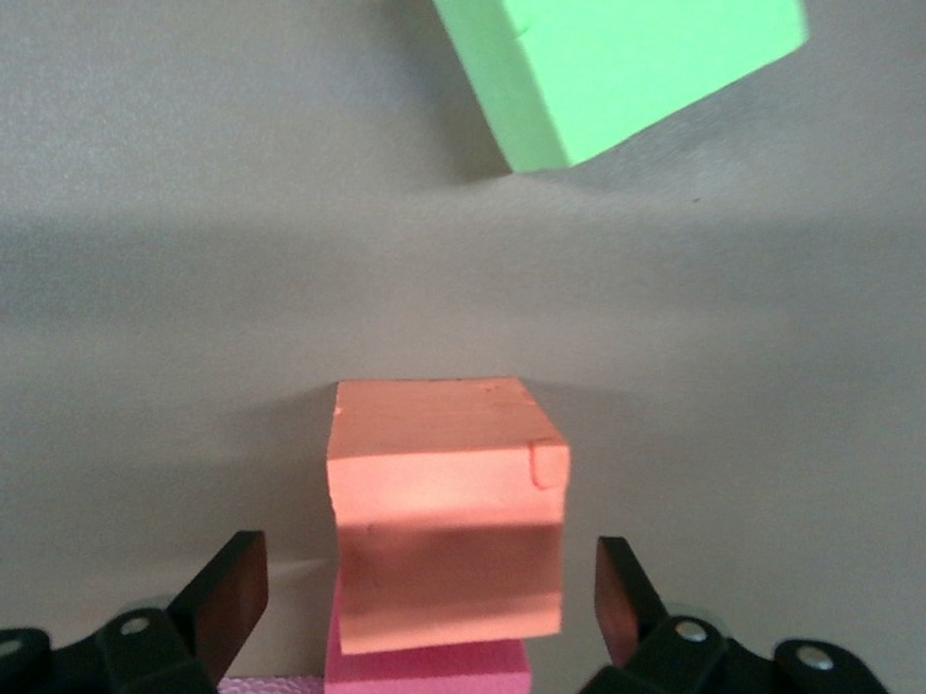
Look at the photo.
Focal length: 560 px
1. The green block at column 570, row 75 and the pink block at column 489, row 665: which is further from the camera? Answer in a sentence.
Between the green block at column 570, row 75 and the pink block at column 489, row 665, the object deeper in the scene is the pink block.
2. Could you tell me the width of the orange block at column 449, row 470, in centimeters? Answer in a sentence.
The breadth of the orange block at column 449, row 470 is about 5.8 centimeters.
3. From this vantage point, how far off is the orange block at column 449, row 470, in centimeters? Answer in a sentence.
The picture puts the orange block at column 449, row 470 at a depth of 13.8 centimeters.
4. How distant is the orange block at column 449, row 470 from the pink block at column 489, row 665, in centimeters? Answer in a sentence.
The pink block at column 489, row 665 and the orange block at column 449, row 470 sit about 6.9 centimeters from each other.
